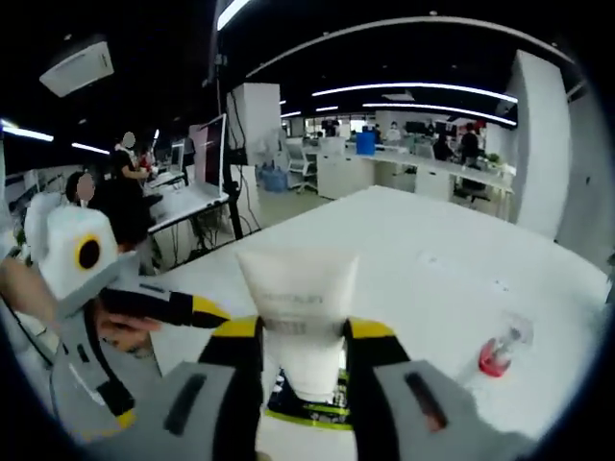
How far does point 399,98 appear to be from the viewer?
417.0cm

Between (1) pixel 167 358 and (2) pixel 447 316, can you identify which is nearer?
(1) pixel 167 358

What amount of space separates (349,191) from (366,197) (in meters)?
1.970

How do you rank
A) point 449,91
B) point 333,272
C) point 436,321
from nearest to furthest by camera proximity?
point 333,272 < point 436,321 < point 449,91

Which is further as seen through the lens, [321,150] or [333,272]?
[321,150]

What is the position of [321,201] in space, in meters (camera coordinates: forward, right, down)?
(3.093, 0.238, -0.436)

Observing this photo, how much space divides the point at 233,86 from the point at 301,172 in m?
3.116

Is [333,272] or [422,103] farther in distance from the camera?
[422,103]

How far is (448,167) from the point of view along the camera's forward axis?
78.04 inches

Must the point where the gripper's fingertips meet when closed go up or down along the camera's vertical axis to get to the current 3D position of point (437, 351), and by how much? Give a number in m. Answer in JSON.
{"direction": "down", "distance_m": 0.137}

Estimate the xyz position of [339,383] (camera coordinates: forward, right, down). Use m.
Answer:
(0.203, 0.044, 0.202)

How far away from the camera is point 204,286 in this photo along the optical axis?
0.401m

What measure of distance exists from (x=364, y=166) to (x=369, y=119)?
324.4 cm

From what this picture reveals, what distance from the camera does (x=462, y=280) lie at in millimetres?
348

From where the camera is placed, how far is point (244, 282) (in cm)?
41.5

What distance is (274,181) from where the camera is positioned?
3.597 meters

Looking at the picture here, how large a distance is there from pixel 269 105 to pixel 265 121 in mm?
456

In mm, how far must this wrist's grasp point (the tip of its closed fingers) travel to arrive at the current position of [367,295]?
269

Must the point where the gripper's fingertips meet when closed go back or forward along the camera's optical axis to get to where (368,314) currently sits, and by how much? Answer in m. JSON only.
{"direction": "forward", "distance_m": 0.192}

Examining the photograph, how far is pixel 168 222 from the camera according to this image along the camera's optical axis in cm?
45.0

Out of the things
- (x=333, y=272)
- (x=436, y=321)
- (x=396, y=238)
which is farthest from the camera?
(x=396, y=238)

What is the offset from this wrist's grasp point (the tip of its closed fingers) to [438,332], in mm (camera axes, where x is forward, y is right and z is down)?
(125, 213, 120)

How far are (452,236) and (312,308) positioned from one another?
2.095 feet

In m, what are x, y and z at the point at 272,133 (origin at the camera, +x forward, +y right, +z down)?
(3.823, -0.700, -1.988)

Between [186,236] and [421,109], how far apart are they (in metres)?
5.959

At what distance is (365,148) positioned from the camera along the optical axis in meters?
2.607

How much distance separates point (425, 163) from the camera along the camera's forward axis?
2064mm
